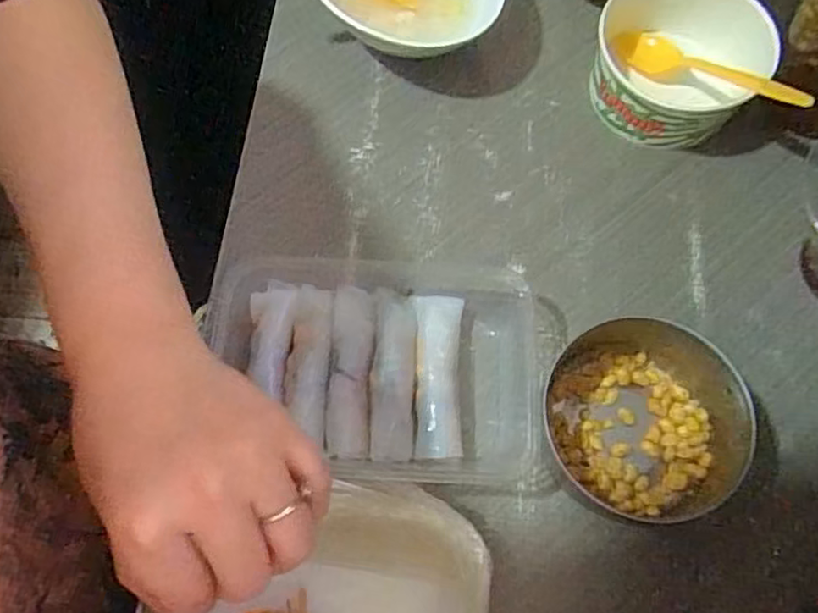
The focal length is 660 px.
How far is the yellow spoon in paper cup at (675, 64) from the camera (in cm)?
40.2
